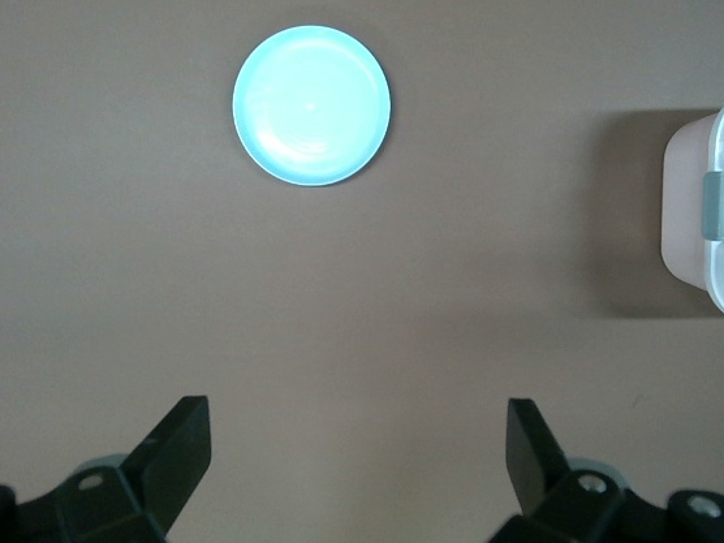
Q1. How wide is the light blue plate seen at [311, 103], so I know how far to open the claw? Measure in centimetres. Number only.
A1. 18.5

